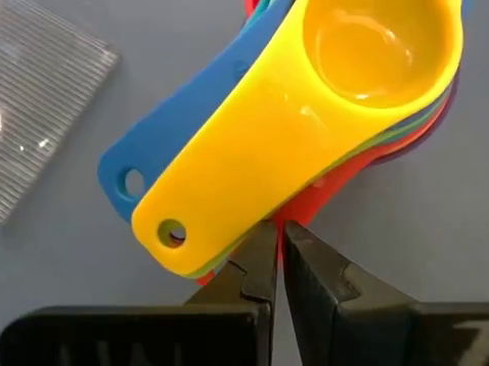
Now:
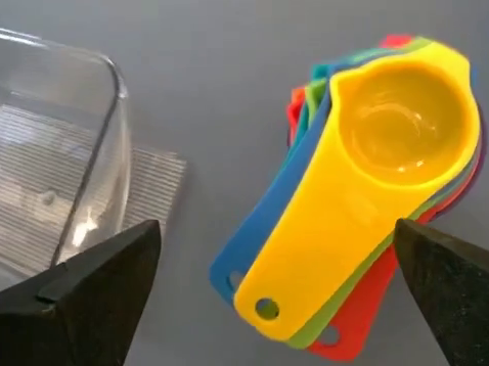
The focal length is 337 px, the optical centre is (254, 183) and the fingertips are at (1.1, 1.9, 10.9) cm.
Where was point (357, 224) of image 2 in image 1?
[301, 140]
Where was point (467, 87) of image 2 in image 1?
[457, 15]
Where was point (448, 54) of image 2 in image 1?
out of view
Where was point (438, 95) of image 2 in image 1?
[425, 19]
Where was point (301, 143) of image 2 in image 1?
[256, 21]
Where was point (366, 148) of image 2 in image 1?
[329, 56]
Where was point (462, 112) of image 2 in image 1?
[446, 41]
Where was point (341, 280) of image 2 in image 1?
[267, 209]
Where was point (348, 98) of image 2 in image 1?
out of view
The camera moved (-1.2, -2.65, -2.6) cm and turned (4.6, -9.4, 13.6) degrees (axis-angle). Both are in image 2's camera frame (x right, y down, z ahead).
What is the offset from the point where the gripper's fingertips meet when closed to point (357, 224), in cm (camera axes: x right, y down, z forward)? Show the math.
Match in image 1: (301, 140)
Lens distortion: small
Without the rotation = (301, 140) rotated by (-4.6, 9.4, -13.6) degrees = (349, 149)
Parallax in y = 149 - 224 = -75 px
Pixels from centre = 149 - 183 = -34 px
Depth = (focal length · move down - pixels from centre · move ahead) / parallax = (337 · (-2.65) - (-34) · (-2.6)) / (-75) = (-893.05 - 88.4) / (-75) = -981.45 / (-75) = 13.1 cm
Right of the camera = (x - centre x) · depth / focal length = (357 - 254) · 13.1 / 337 = 4.0 cm
Down from the camera = (y - centre y) · depth / focal length = (224 - 183) · 13.1 / 337 = 1.6 cm
From the fingertips = (right, down, depth) - fingertips = (4.0, 1.6, 13.1) - (1.1, 1.9, 10.9) = (2.9, -0.3, 2.2) cm
Between the fingers? no
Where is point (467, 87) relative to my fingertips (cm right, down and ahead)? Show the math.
Match in image 1: (457, 15)
Lens distortion: small
Without the rotation = (457, 15) rotated by (-4.6, 9.4, -13.6) degrees = (482, -20)
Parallax in y = -20 - 87 = -107 px
Pixels from centre = -20 - 183 = -203 px
Depth = (focal length · move down - pixels from centre · move ahead) / parallax = (337 · (-2.65) - (-203) · (-2.6)) / (-107) = (-893.05 - 527.8) / (-107) = -1420.85 / (-107) = 13.3 cm
Right of the camera = (x - centre x) · depth / focal length = (467 - 254) · 13.3 / 337 = 8.4 cm
Down from the camera = (y - centre y) · depth / focal length = (87 - 183) · 13.3 / 337 = -3.8 cm
From the fingertips = (right, down, depth) - fingertips = (8.4, -3.8, 13.3) - (1.1, 1.9, 10.9) = (7.3, -5.7, 2.4) cm
Between the fingers? no
